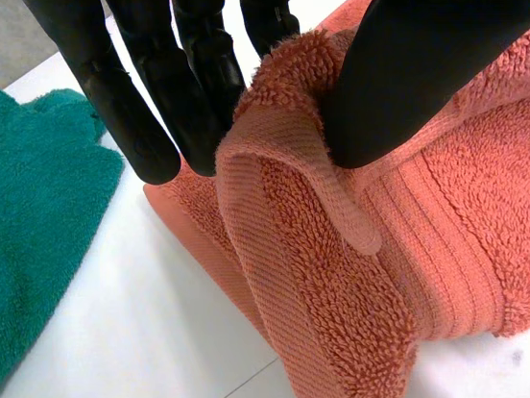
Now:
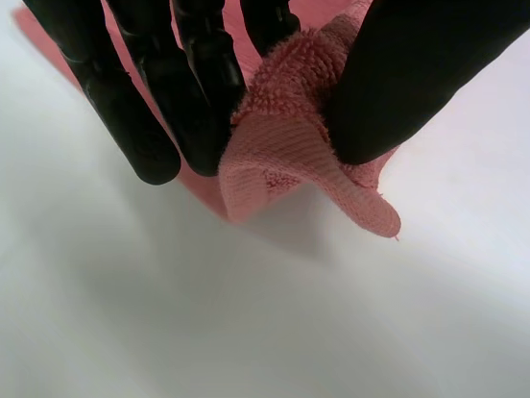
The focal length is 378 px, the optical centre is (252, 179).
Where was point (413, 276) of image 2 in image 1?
out of view
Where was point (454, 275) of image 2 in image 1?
out of view
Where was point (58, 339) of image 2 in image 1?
out of view
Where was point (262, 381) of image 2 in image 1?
out of view
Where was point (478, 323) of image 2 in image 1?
out of view
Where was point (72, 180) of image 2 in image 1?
[232, 373]
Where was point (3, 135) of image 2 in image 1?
[162, 286]
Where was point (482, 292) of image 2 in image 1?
out of view
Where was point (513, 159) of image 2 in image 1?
out of view
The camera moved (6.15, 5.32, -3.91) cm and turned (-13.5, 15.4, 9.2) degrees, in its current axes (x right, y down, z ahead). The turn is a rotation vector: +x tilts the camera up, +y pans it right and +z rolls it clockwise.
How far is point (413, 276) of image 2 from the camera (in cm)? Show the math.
Match in image 1: out of view, so can't triangulate
Depth by eye ~ 18.3 cm
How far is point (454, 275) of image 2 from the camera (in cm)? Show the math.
Match in image 1: out of view, so can't triangulate
Depth by eye ~ 18.2 cm
